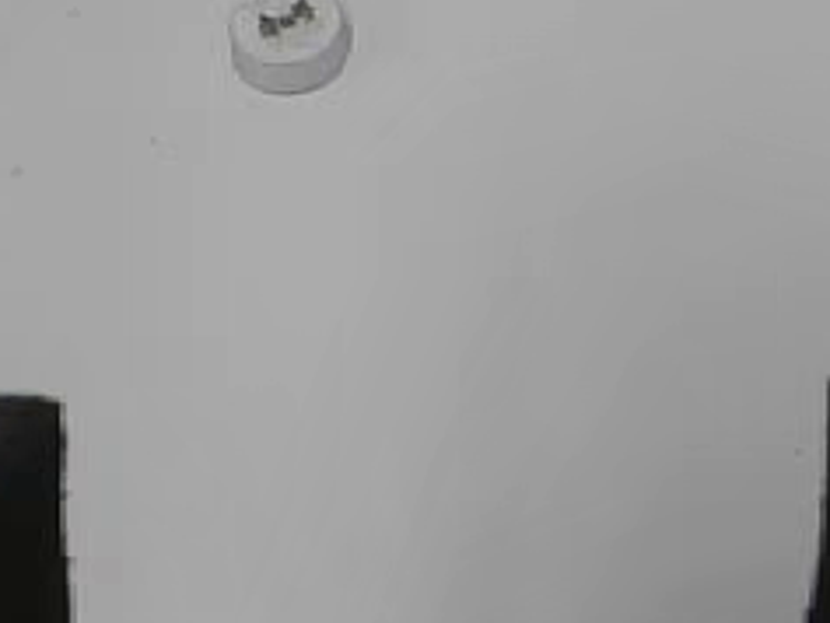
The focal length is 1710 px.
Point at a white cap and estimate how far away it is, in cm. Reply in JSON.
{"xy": [292, 29], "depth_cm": 42.1}
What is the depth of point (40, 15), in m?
0.436
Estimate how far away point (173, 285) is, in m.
0.391
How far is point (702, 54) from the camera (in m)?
0.425
